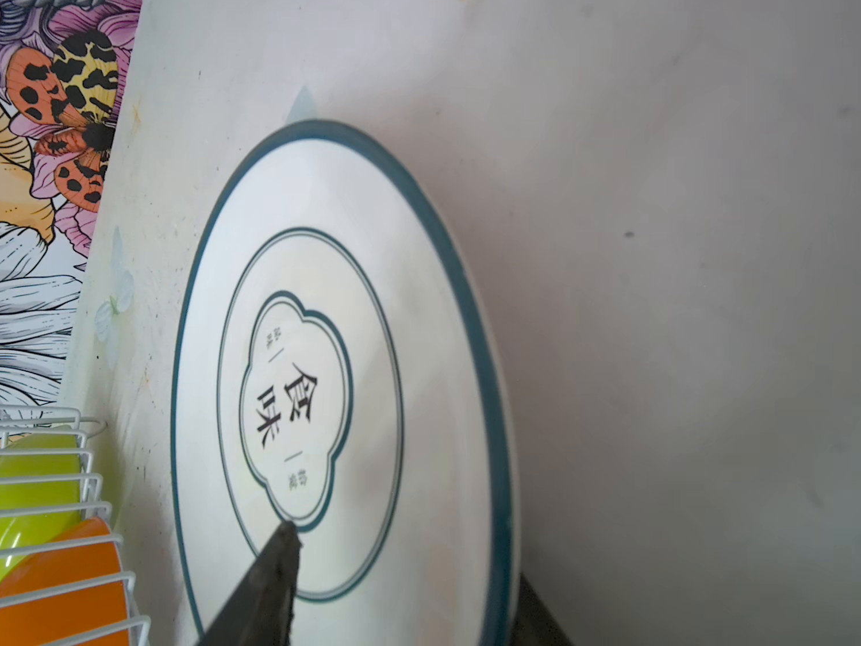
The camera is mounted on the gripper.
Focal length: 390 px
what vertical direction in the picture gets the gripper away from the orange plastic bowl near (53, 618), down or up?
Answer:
Up.
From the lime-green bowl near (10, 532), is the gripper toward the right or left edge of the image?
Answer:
Right.
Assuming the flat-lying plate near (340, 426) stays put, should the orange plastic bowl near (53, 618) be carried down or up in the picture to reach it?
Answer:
Up.
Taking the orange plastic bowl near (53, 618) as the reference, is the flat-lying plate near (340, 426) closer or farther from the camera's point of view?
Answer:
Closer.
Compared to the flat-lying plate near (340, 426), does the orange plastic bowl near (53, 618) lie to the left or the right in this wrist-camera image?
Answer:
Left.
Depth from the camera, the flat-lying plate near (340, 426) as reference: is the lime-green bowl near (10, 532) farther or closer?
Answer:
Farther.
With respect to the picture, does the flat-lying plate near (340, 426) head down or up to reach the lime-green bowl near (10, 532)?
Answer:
Down.
